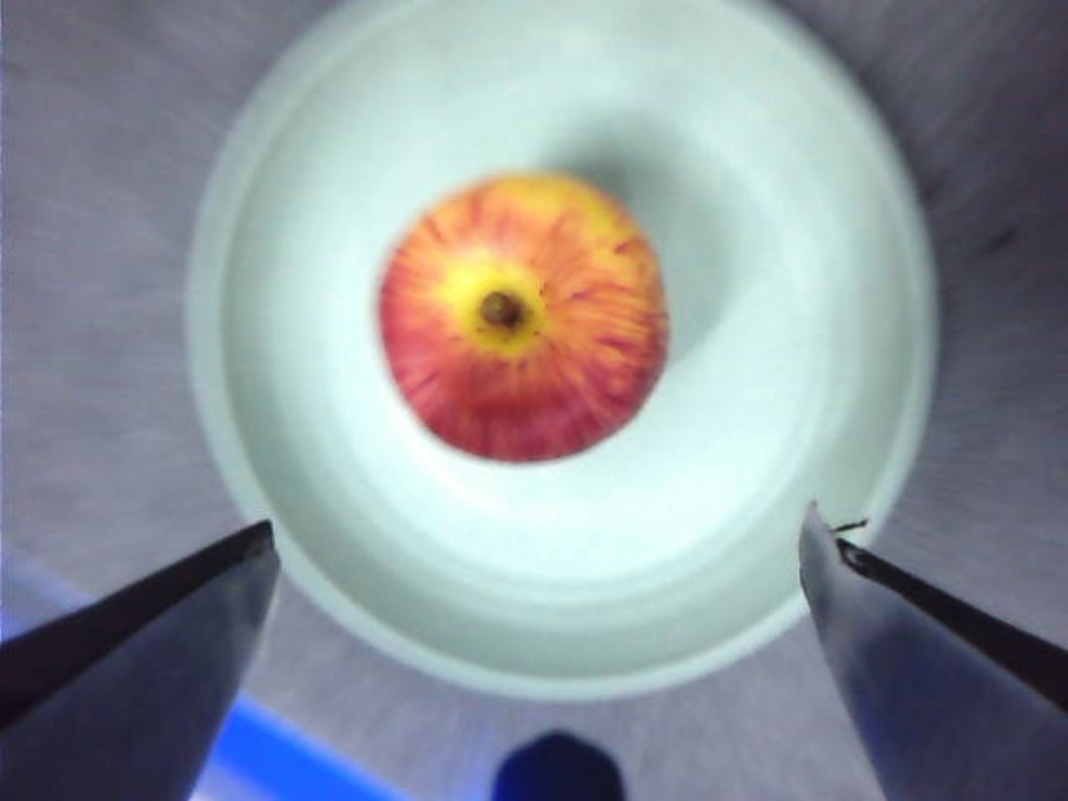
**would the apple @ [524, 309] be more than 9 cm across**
No.

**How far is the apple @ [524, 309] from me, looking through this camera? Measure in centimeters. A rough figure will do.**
About 17 cm from the camera.

